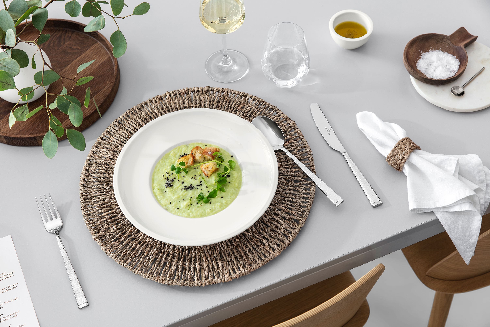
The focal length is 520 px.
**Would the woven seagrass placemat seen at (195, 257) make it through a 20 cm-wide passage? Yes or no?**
No

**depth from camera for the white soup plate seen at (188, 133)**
Around 82.3 cm

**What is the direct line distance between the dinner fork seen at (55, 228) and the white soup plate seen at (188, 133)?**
Around 24.8 cm

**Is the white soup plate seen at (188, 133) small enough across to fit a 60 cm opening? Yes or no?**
Yes

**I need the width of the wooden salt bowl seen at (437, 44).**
Around 9.1 cm

